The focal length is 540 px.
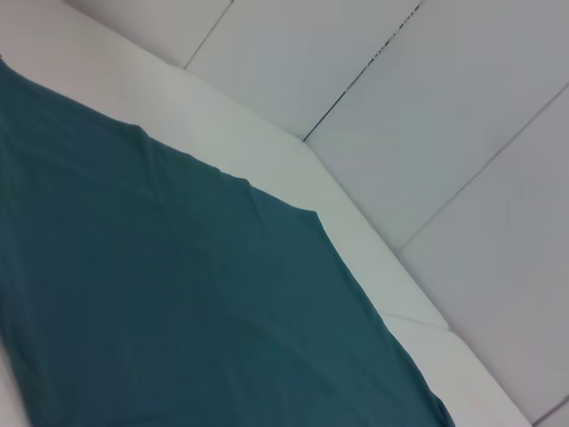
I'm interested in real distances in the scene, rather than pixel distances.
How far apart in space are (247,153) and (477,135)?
1.509 ft

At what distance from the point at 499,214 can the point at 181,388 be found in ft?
2.568

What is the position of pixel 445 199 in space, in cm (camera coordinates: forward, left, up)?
(106.2, -32.6, 3.4)

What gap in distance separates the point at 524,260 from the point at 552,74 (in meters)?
0.345

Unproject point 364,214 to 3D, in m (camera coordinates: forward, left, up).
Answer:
(1.167, -0.184, 0.005)

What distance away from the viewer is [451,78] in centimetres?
111.6

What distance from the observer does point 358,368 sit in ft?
1.911

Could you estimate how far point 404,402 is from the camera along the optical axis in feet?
1.959

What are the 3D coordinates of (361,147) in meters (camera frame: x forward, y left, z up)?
(1.213, -0.185, 0.157)

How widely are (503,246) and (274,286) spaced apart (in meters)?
0.557

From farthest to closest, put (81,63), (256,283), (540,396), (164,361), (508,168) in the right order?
(508,168) → (540,396) → (81,63) → (256,283) → (164,361)

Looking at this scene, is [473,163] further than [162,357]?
Yes

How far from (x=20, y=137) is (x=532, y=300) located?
0.820m

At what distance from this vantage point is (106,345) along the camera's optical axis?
1.181 ft

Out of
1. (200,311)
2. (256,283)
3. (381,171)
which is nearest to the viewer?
(200,311)

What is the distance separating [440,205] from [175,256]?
70.1 centimetres

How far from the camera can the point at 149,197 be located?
55.5 centimetres

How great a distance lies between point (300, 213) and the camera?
84.9 cm

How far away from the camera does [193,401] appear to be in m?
0.375

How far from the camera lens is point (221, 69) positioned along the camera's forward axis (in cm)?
107.9

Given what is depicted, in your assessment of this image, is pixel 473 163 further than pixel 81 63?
Yes

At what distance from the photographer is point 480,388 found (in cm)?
83.3

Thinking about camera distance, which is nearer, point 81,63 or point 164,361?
point 164,361
